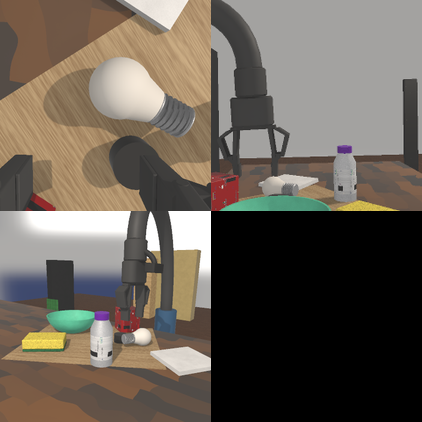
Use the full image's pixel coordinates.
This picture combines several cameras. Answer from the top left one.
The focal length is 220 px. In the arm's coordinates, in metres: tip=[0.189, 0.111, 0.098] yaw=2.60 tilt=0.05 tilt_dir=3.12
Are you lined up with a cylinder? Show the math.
Cylinder: at (129, 159)
Where the gripper would land: (83, 145)
Offset right in the picture ≈ 0.034 m
Offset up in the picture ≈ -0.005 m
Picture right, in the arm's axes = (cos(yaw), sin(yaw)) = (cos(2.60), sin(2.60)) = (-0.857, 0.516)
Picture up, in the arm's axes = (-sin(yaw), cos(yaw)) = (-0.516, -0.857)
Move = offset right · picture right + offset up · picture up = 0.034 · (-0.857, 0.516) + (-0.005) · (-0.516, -0.857) = (-0.027, 0.022) m
Goal = tip + move = (0.189, 0.111) + (-0.027, 0.022) = (0.162, 0.133) m
Distance to move = √((-0.027)² + 0.022²) = 0.035 m
Lined up (within 0.02 m)? 0.035 ≥ 0.02, so no
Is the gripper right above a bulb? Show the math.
Bulb: at (137, 97)
Where the gripper would land: (83, 145)
Offset right in the picture ≈ 0.034 m
Offset up in the picture ≈ 0.043 m
Picture right, in the arm's axes = (cos(yaw), sin(yaw)) = (cos(2.60), sin(2.60)) = (-0.857, 0.516)
Picture up, in the arm's axes = (-sin(yaw), cos(yaw)) = (-0.516, -0.857)
Move = offset right · picture right + offset up · picture up = 0.034 · (-0.857, 0.516) + 0.043 · (-0.516, -0.857) = (-0.051, -0.019) m
Goal = tip + move = (0.189, 0.111) + (-0.051, -0.019) = (0.138, 0.092) m
Distance to move = √((-0.051)² + (-0.019)²) = 0.054 m
Lined up (within 0.02 m)? 0.054 ≥ 0.02, so no
